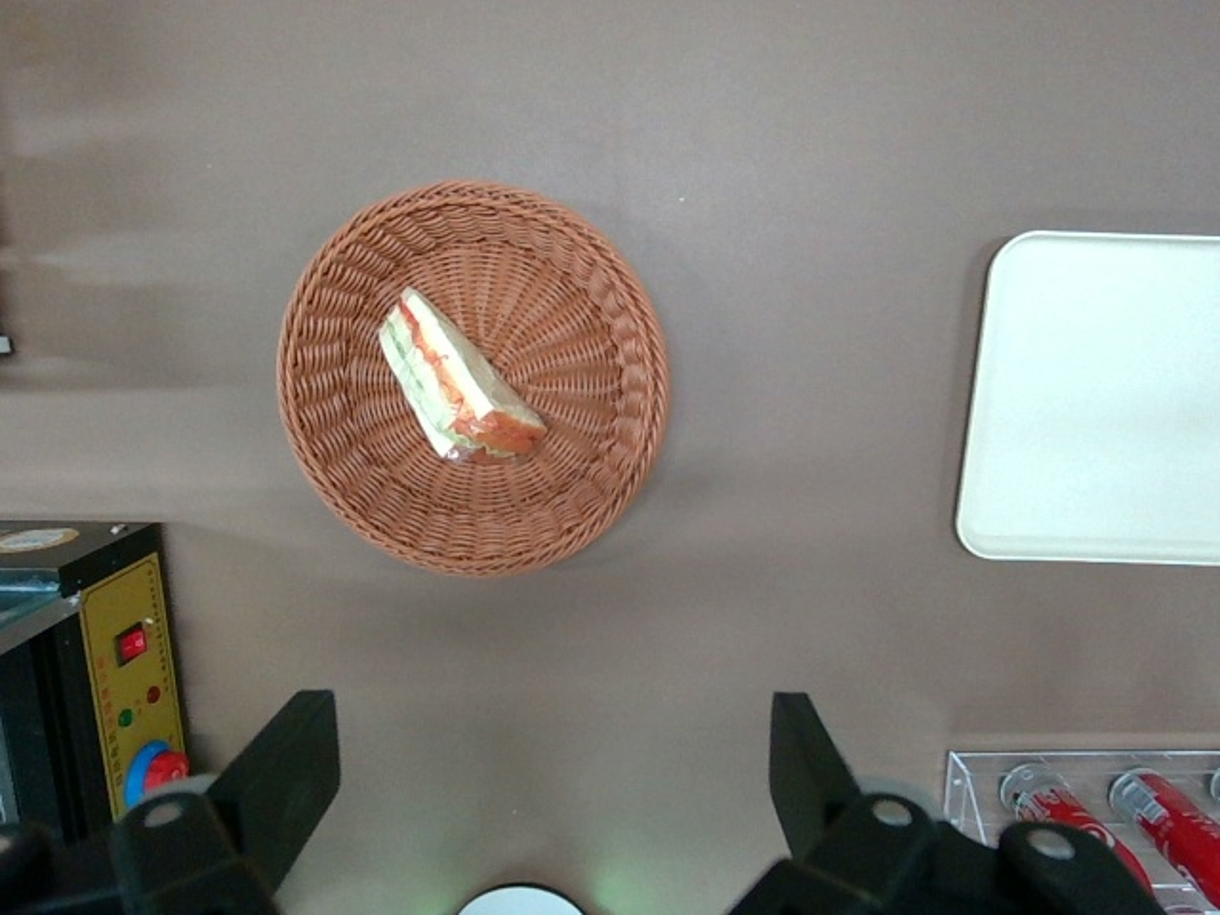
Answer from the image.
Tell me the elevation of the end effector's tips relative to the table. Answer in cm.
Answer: I'd estimate 45.3 cm.
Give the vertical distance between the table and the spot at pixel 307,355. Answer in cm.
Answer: It's 4.0 cm up.
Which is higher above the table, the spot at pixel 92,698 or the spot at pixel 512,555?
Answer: It's the spot at pixel 92,698.
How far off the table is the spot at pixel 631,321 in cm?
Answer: It's 4.6 cm up.
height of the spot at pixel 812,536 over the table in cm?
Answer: Its height is 0.0 cm.
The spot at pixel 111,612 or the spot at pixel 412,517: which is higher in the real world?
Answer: The spot at pixel 111,612 is higher.
